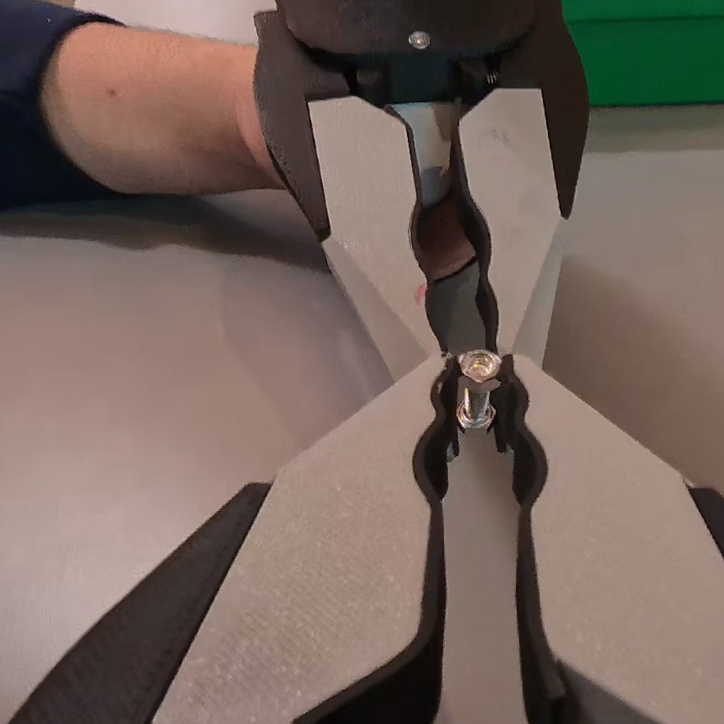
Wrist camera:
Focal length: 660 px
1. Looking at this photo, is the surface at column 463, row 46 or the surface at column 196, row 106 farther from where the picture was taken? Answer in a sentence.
I think the surface at column 196, row 106.
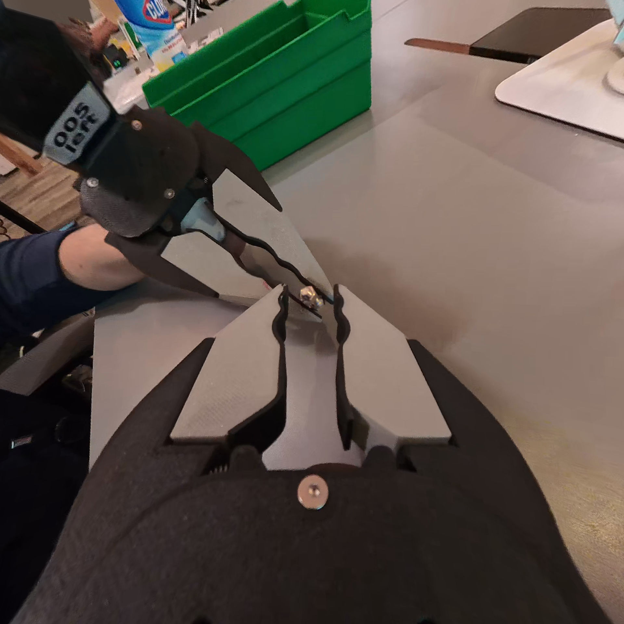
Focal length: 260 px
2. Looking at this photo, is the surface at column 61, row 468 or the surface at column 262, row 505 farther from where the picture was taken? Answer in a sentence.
I think the surface at column 61, row 468.
